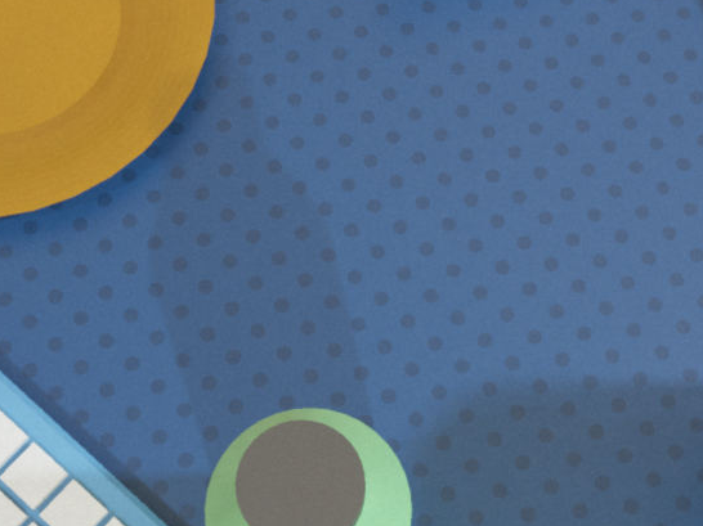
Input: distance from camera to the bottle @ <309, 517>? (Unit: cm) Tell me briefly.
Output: 28.7 cm, roughly.
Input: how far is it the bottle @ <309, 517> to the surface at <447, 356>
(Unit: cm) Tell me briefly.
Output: It comes to 17.4 cm.
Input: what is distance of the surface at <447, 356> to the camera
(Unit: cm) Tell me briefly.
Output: Estimated at 45.4 cm.
